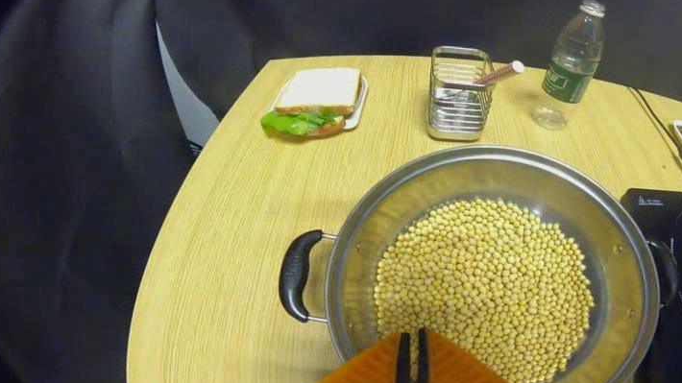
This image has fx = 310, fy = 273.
pixel (366, 211) or pixel (624, 179) nearer to camera
pixel (366, 211)
How far is it from pixel (528, 188) over to pixel (202, 197), in millimetres? Roughly is fine.
397 mm
Depth estimate for pixel (202, 197), please. Answer in millimetres. Roughly is fine.
389 mm
In the actual world, pixel (624, 179) is how far from pixel (369, 114), in millimetres? Roughly is fine.
392 mm
For this image, determine the depth of pixel (369, 114). Answer in millimetres. Roughly is fine.
442 mm
If I drew a straight line from pixel (295, 147) to pixel (366, 211), how long would it be, in millimetres? Roughly is fine.
212 mm
Tell me if pixel (528, 188) is farther away than pixel (216, 211).
no
